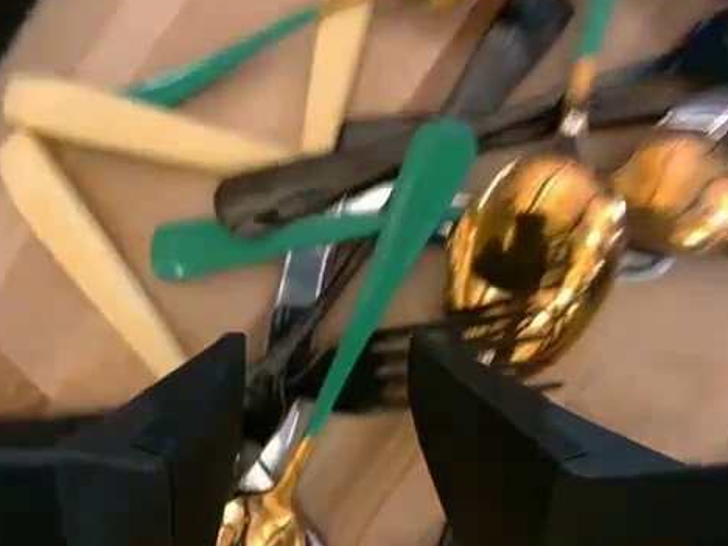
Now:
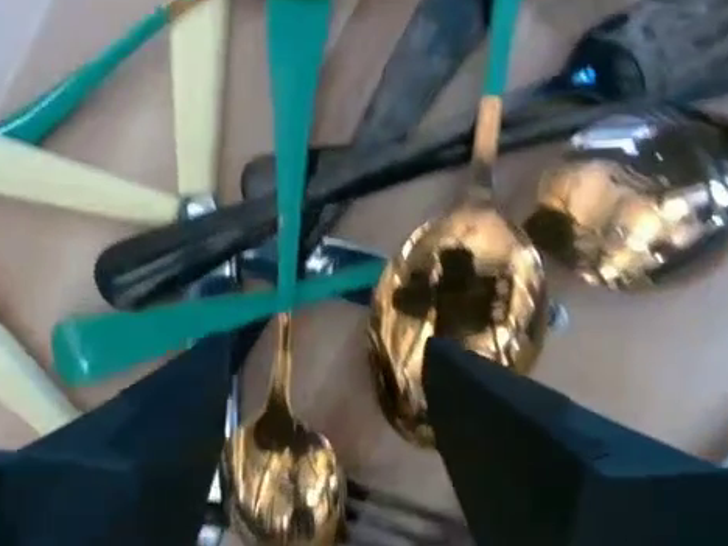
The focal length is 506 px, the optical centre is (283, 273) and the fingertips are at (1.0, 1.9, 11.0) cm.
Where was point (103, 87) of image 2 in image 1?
[240, 67]
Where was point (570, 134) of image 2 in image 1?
[665, 114]
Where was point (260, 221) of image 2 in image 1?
[368, 167]
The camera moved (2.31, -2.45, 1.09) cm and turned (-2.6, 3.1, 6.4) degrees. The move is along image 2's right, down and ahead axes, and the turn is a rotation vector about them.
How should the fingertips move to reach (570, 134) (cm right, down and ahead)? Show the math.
Same point in image 1: (665, 114)
Lens distortion: small
Without the rotation = (665, 114) rotated by (2.6, -3.1, -6.4) degrees = (609, 55)
Shift in y = 55 − 134 = -79 px
Pixels from centre = 55 − 273 = -218 px
Depth = (focal length × move down − pixels from centre × move ahead) ÷ shift = (506 × (-2.45) − (-218) × 1.09) ÷ (-79) = (-1239.7 − (-237.62)) ÷ (-79) = -1002.08 ÷ (-79) = 12.7 cm
Right of the camera = (x − centre x) × depth ÷ focal length = (570 − 283) × 12.7 ÷ 506 = 7.2 cm
Down from the camera = (y − centre y) × depth ÷ focal length = (134 − 273) × 12.7 ÷ 506 = -3.5 cm
Offset = (right, down, depth) − fingertips = (7.2, -3.5, 12.7) − (1.0, 1.9, 11.0) = (6.2, -5.4, 1.7) cm
Would the fingertips close on that exact spot? no
